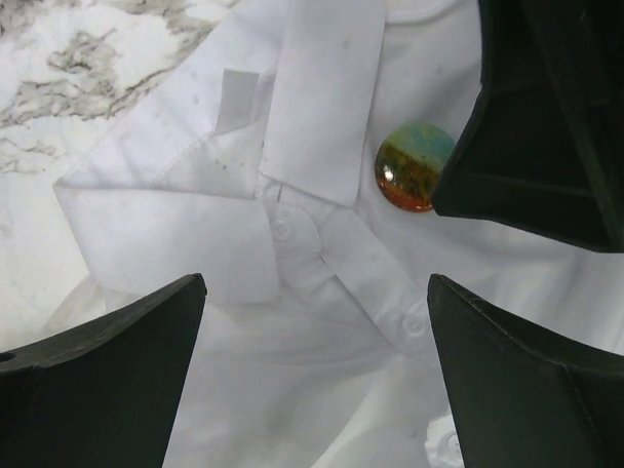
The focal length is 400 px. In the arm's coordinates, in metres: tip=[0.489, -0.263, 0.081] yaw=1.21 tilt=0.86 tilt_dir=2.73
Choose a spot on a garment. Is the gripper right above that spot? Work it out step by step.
Garment: pixel (233, 178)
Spot straight below the gripper: (313, 269)
Error right in the image ≈ -0.040 m
Error up in the image ≈ 0.047 m
Image right, in the arm's axes = (cos(yaw), sin(yaw)) = (cos(1.21), sin(1.21)) = (0.353, 0.936)
Image up, in the arm's axes = (-sin(yaw), cos(yaw)) = (-0.936, 0.353)
Move = error right · image right + error up · image up = -0.040 · (0.353, 0.936) + 0.047 · (-0.936, 0.353) = (-0.058, -0.021) m
Goal = tip + move = (0.489, -0.263) + (-0.058, -0.021) = (0.431, -0.284) m
Distance to move = √((-0.058)² + (-0.021)²) = 0.062 m
Lined up (within 0.02 m)? 0.062 ≥ 0.02, so no
